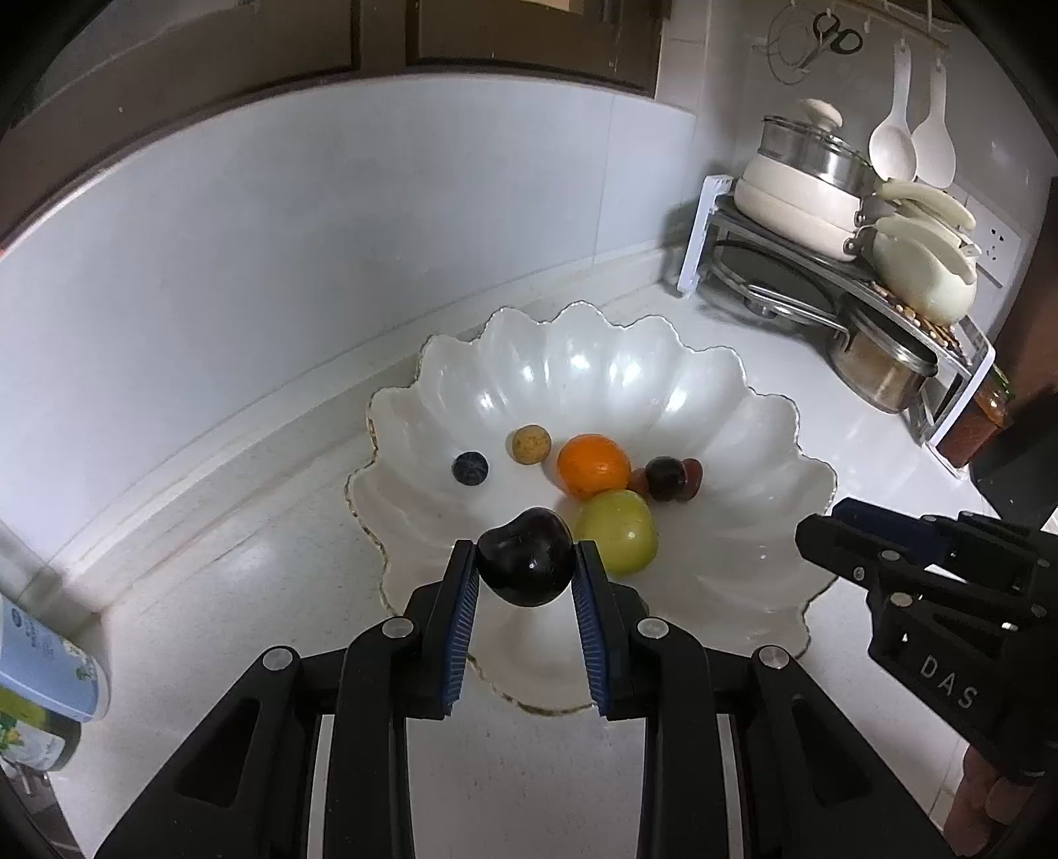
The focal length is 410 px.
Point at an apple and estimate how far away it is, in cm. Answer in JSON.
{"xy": [619, 539], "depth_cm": 19.8}
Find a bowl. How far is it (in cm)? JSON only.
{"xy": [761, 410], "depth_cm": 25.9}
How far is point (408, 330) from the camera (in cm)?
29.7
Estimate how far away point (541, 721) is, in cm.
17.7
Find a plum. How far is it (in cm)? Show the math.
Pixel: (526, 565)
Endpoints: (486, 583), (572, 538)
Size in the image = sqrt((572 - 486)^2 + (583 - 538)^2) = 97 px
Physical size: about 2.8 cm
Depth = focal length * physical size / size in the image = 410 * 2.8 / 97 = 11.8 cm
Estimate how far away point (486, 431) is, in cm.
27.8
